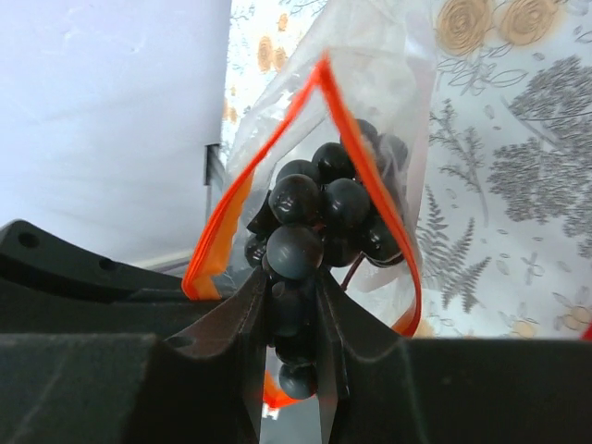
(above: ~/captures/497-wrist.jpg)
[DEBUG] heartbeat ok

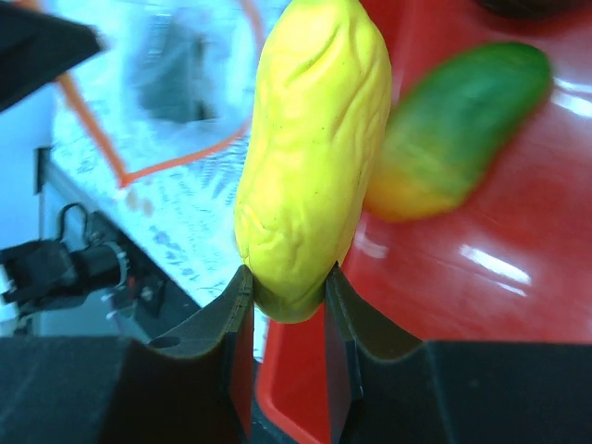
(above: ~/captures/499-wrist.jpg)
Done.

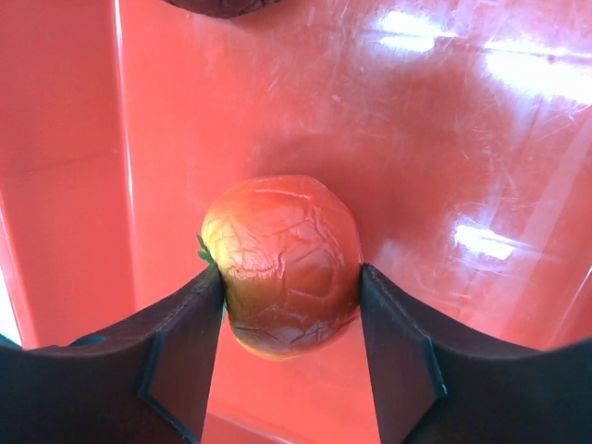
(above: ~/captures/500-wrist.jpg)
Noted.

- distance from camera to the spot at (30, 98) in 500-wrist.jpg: 0.167 metres
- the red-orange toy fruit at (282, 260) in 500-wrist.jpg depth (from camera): 0.127 metres
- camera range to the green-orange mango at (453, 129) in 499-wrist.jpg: 0.182 metres
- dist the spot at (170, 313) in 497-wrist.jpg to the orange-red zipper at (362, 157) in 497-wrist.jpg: 0.103 metres
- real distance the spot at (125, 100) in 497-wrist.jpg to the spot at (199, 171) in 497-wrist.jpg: 0.196 metres
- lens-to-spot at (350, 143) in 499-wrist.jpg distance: 0.108 metres
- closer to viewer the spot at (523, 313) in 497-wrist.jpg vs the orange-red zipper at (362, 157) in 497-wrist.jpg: the orange-red zipper at (362, 157) in 497-wrist.jpg
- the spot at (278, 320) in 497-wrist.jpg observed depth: 0.124 metres
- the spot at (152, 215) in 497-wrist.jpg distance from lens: 0.734 metres
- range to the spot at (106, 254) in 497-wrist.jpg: 0.743 metres
